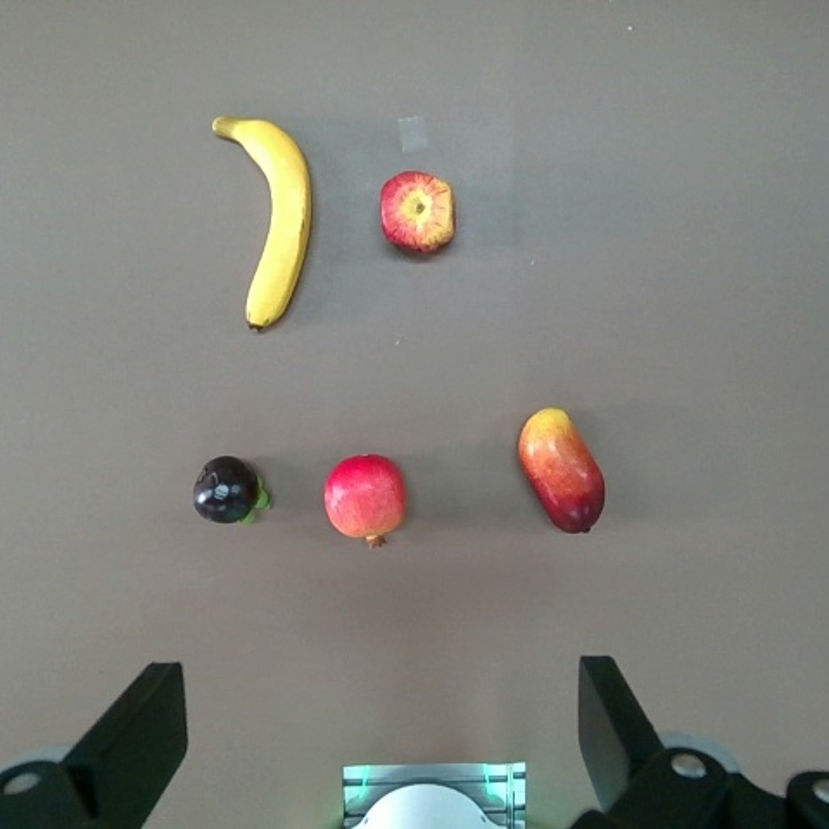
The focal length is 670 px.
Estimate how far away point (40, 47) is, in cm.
59.7
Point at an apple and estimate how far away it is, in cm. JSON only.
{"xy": [417, 199], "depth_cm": 56.8}
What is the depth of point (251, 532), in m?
0.67
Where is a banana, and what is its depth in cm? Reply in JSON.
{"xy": [272, 147], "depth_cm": 58.7}
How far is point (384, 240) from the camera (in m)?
0.63
